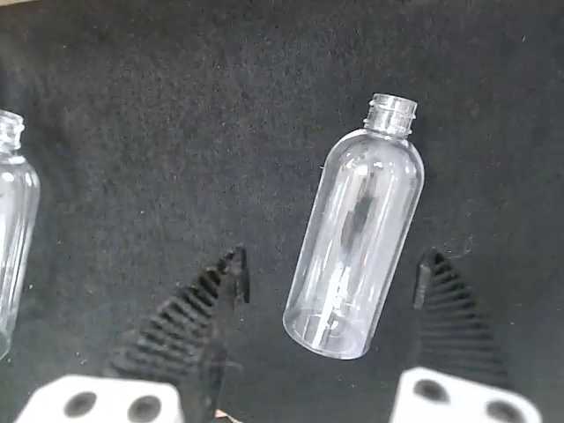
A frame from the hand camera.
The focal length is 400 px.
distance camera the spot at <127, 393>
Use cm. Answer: 7.5
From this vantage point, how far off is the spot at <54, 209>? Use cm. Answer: 18.5
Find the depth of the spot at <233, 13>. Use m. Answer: 0.167
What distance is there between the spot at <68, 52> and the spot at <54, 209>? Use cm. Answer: 7.0
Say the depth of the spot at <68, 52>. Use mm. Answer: 168
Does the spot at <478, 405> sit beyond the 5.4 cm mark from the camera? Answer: yes
